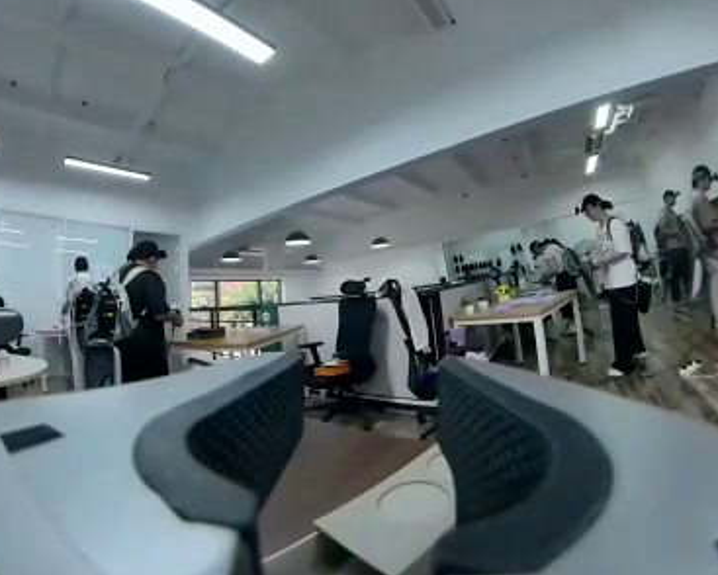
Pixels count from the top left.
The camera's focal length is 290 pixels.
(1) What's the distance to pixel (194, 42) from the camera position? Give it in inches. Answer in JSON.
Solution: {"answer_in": 85.2}
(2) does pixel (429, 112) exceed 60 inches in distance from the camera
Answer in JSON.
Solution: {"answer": true}
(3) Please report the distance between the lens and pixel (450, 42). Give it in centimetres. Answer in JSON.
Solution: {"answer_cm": 202.4}
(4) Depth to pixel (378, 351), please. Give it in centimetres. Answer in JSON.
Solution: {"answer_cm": 264.2}
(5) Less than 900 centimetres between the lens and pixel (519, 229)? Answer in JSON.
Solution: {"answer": true}
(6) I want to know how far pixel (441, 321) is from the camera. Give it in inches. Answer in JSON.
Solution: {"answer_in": 95.9}
